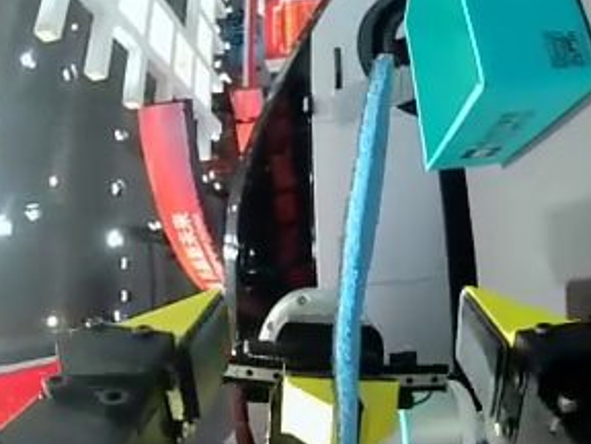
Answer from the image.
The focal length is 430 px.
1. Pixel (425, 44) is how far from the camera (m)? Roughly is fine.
It's about 0.73 metres away.
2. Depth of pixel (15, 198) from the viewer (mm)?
Around 4987 millimetres.
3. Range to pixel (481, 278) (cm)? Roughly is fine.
Depth: 91 centimetres.
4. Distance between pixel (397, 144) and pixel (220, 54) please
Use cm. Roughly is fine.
Roughly 557 centimetres.
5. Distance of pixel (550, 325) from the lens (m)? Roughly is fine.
Depth: 0.08 metres.
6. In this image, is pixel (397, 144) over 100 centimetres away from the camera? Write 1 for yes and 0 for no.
1
